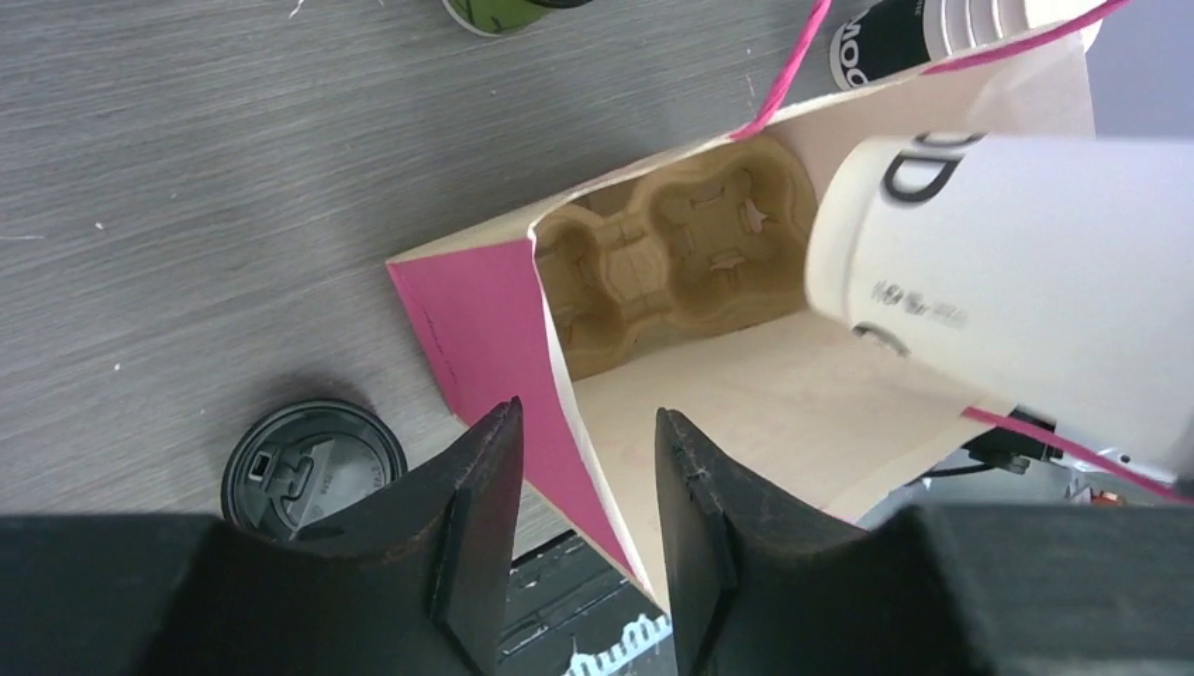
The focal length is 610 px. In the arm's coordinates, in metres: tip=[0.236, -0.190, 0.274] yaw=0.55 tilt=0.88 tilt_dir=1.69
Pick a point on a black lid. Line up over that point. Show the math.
Black lid: pixel (317, 457)
Where the gripper would land: (404, 334)
Gap right in the image ~ -0.055 m
Gap up in the image ~ -0.063 m
Image right, in the arm's axes = (cos(yaw), sin(yaw)) = (cos(0.55), sin(0.55)) = (0.853, 0.523)
Image up, in the arm's axes = (-sin(yaw), cos(yaw)) = (-0.523, 0.853)
Move = gap right * image right + gap up * image up = -0.055 * (0.853, 0.523) + (-0.063) * (-0.523, 0.853) = (-0.014, -0.083) m
Goal = tip + move = (0.236, -0.190) + (-0.014, -0.083) = (0.222, -0.273) m
Length of the move = sqrt((-0.014)**2 + (-0.083)**2) = 0.084 m
Lined up already (within 0.02 m)? 0.084 >= 0.02, so no
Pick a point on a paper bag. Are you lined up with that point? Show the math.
Paper bag: pixel (822, 409)
Where the gripper would land: (404, 334)
Gap right in the image ~ 0.131 m
Gap up in the image ~ -0.019 m
Image right, in the arm's axes = (cos(yaw), sin(yaw)) = (cos(0.55), sin(0.55)) = (0.853, 0.523)
Image up, in the arm's axes = (-sin(yaw), cos(yaw)) = (-0.523, 0.853)
Move = gap right * image right + gap up * image up = 0.131 * (0.853, 0.523) + (-0.019) * (-0.523, 0.853) = (0.122, 0.052) m
Goal = tip + move = (0.236, -0.190) + (0.122, 0.052) = (0.358, -0.138) m
Length of the move = sqrt(0.122**2 + 0.052**2) = 0.133 m
Lined up (within 0.02 m)? 0.133 >= 0.02, so no
